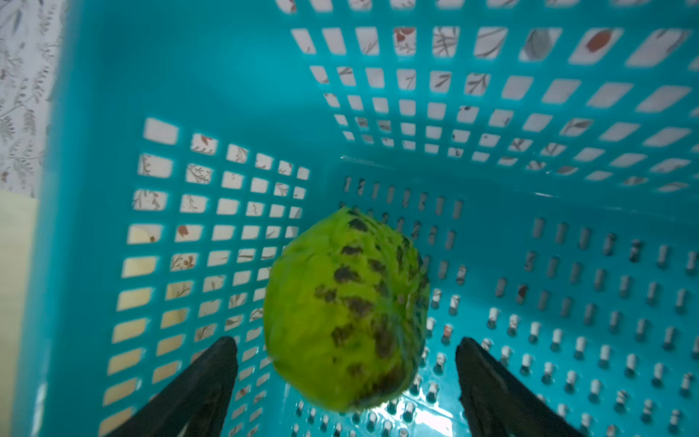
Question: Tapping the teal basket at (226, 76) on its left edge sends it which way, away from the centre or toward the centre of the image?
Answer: toward the centre

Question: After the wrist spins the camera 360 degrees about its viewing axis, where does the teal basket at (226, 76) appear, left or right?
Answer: left

